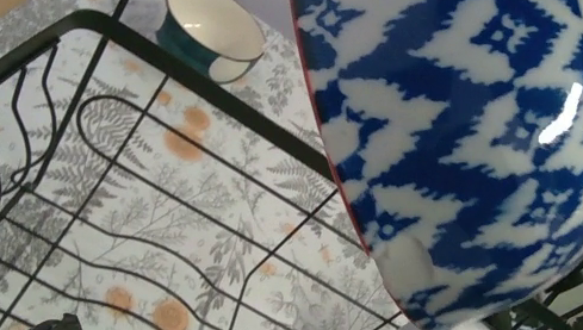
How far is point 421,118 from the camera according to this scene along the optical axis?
0.079m

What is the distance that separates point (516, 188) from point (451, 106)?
0.018 meters

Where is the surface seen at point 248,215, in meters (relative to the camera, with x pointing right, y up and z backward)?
(-0.039, -0.047, -0.487)

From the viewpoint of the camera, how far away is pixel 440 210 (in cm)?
8.4

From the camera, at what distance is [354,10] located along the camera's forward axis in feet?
0.266

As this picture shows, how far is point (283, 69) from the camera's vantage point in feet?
2.206

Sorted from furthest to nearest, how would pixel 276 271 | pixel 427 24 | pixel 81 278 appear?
1. pixel 276 271
2. pixel 81 278
3. pixel 427 24

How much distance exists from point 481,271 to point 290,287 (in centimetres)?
38.4

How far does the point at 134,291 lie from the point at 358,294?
22.3 cm

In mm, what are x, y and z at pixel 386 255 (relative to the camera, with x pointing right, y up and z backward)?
(17, -16, -89)

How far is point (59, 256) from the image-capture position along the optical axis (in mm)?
361

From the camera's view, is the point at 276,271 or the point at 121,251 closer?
the point at 121,251

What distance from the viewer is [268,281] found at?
454 millimetres

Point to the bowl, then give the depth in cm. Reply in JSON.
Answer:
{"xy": [475, 76], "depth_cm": 7.8}

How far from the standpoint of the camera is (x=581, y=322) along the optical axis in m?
0.089

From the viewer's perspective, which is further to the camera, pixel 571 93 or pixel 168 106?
pixel 168 106

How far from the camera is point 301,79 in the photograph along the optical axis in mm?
686

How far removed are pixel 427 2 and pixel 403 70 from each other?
0.45 inches
